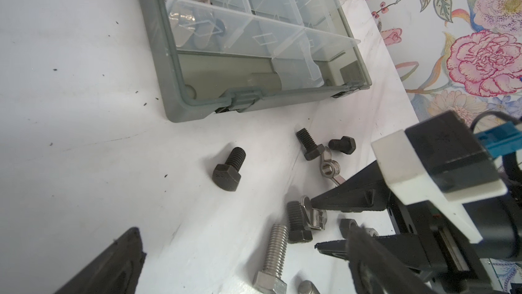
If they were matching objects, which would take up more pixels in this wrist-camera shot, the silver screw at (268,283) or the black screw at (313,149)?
the silver screw

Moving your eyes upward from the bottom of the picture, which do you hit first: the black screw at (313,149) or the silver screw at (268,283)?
the silver screw

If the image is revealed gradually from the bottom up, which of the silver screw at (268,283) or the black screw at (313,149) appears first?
the silver screw

